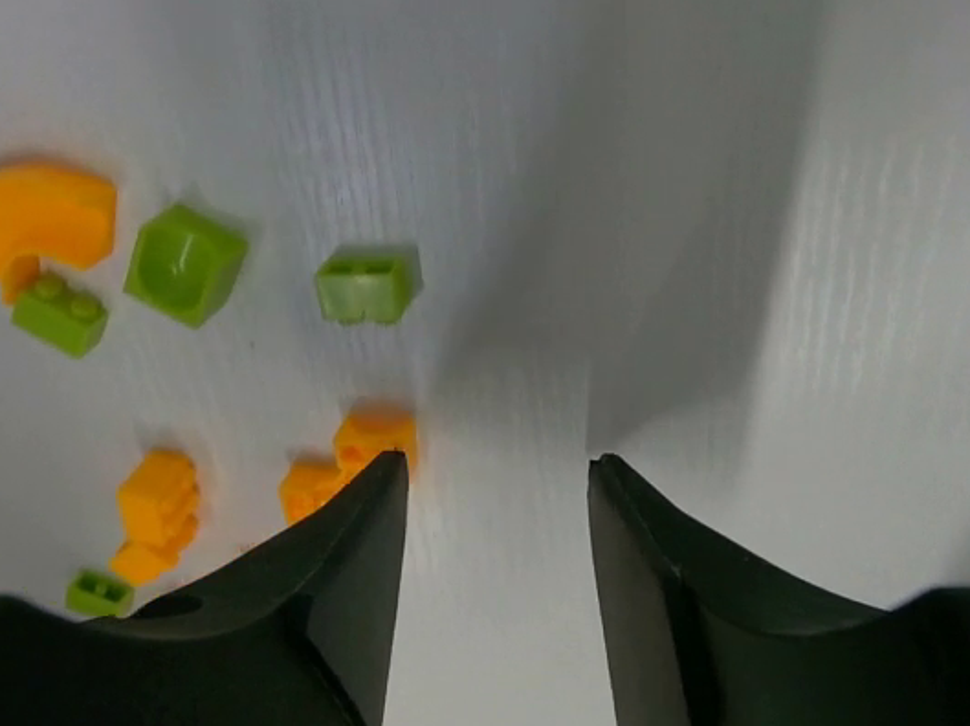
- Find the green lego @ column 186, row 261 in the image. Is the orange curved brick @ column 13, row 215 to the right or left of it?
= left
- Should the robot move its gripper left or right to get away from the smaller green brick @ column 63, row 316?
= right
- Does the gripper overshoot the smaller green brick @ column 63, row 316 with its fingertips when it advances 4cm in its pointing direction? Yes or no?
= Yes.
- i'm wondering: would 5cm forward leave the fingertips short of the green lego @ column 186, row 261? Yes or no?
= No.
